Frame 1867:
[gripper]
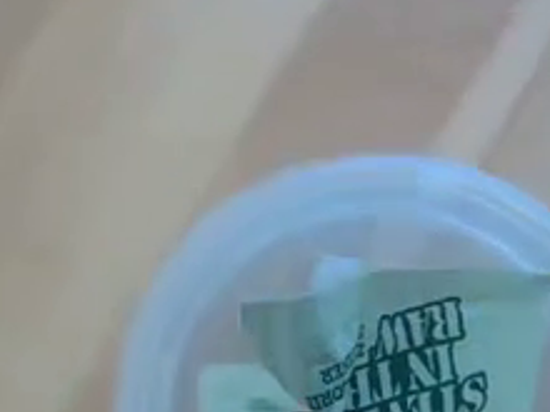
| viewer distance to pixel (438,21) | 23.6 centimeters. |
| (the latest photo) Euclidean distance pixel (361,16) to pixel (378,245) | 8.5 centimeters. |
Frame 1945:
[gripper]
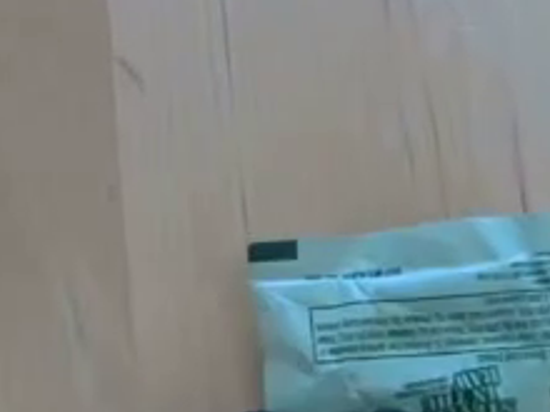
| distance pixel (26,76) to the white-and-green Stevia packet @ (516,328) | 7.5 centimeters. |
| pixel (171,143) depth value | 11.4 centimeters. |
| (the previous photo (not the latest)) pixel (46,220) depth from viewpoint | 22.3 centimeters. |
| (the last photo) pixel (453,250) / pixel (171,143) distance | 4.1 centimeters. |
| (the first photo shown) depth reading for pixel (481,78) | 23.1 centimeters. |
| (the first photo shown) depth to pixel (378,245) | 17.8 centimeters. |
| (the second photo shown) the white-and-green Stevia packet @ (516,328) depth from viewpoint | 10.4 centimeters. |
